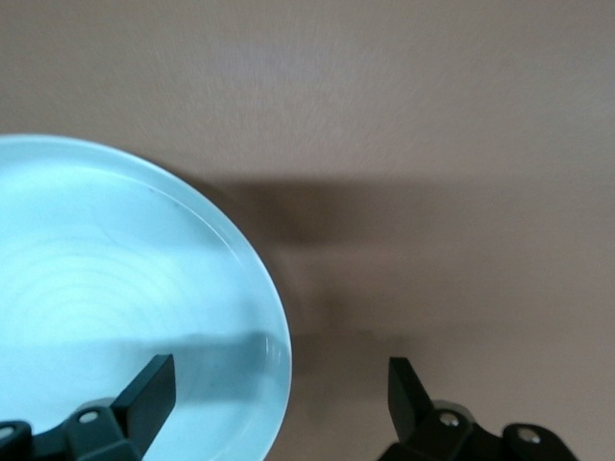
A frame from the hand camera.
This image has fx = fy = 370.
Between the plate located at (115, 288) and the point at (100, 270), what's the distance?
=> around 0.4 in
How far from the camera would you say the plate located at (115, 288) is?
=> around 6.3 in
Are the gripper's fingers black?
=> Yes, they are
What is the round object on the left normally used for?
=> Serving or holding food
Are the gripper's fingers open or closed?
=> The gripper's fingers are open, with a wide gap between them.
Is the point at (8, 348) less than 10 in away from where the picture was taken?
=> yes
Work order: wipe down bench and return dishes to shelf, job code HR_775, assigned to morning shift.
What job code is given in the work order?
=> HR_775
